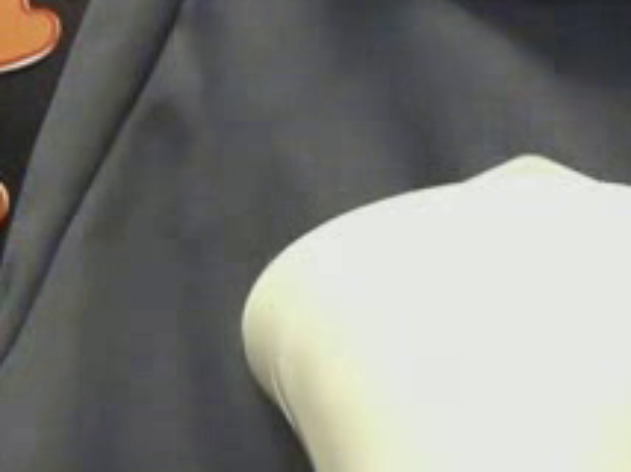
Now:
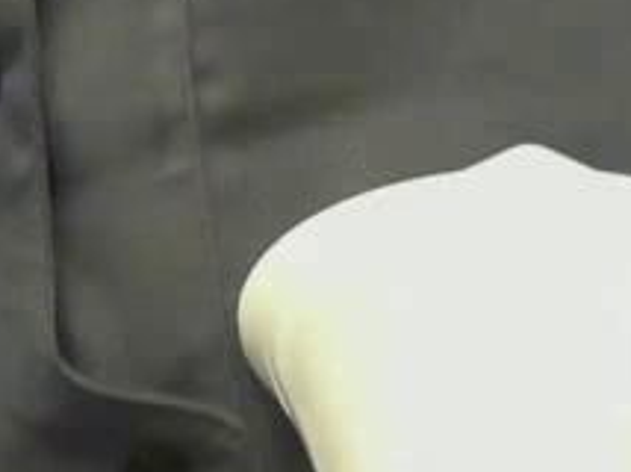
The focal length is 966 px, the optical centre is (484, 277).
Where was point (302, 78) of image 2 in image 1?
out of view
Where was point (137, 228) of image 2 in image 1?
out of view
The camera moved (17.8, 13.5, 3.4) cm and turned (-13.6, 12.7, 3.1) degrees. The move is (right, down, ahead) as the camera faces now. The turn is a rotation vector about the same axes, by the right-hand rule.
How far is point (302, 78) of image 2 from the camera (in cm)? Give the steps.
Match in image 1: out of view, so can't triangulate
Depth ≈ 21.1 cm
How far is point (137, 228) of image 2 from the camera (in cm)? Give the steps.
Match in image 1: out of view, so can't triangulate
Depth ≈ 20.5 cm
